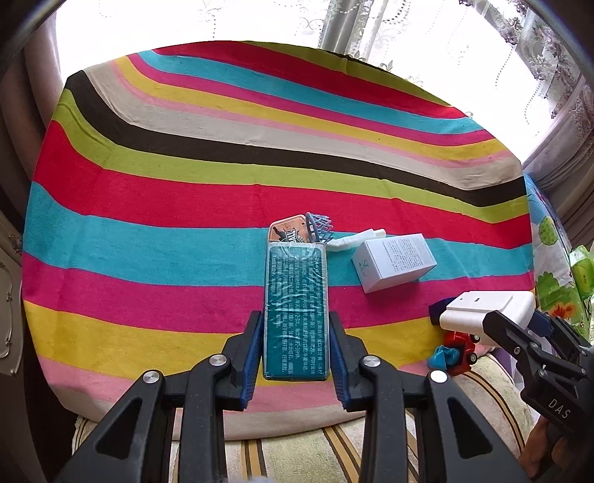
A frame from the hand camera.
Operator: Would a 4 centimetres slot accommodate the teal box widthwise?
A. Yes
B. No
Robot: A
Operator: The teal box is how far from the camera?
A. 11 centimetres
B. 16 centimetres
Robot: A
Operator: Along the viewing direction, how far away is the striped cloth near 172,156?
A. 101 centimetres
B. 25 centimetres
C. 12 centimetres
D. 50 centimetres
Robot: B
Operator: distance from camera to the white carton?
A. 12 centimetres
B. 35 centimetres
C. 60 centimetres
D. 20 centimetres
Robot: D
